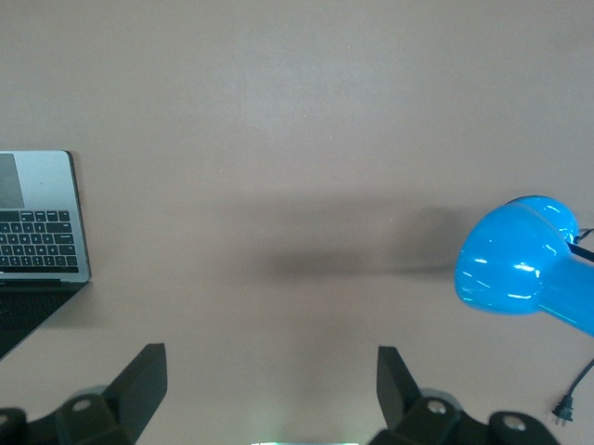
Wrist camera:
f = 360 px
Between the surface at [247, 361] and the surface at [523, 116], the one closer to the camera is the surface at [523, 116].
